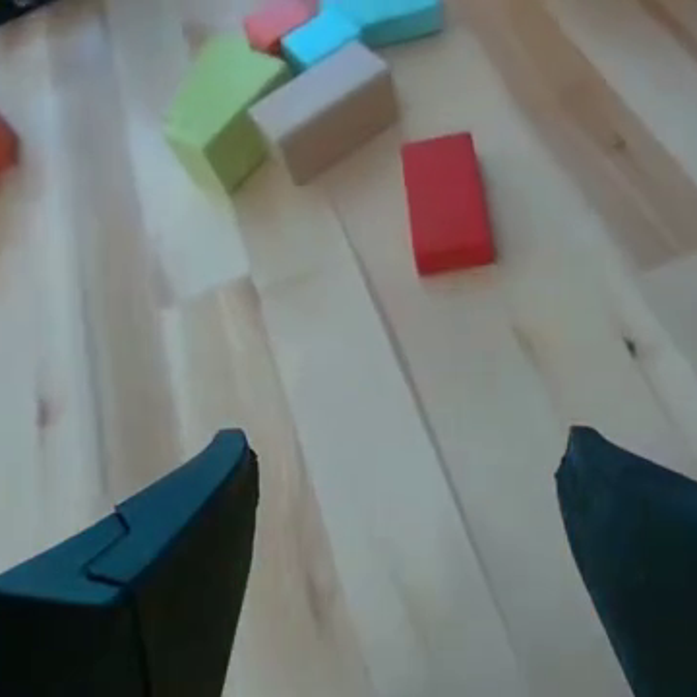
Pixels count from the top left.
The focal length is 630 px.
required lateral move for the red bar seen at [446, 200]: Right
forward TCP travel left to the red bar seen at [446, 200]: 158 mm
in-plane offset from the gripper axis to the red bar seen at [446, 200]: Right 28 mm / up 28 mm
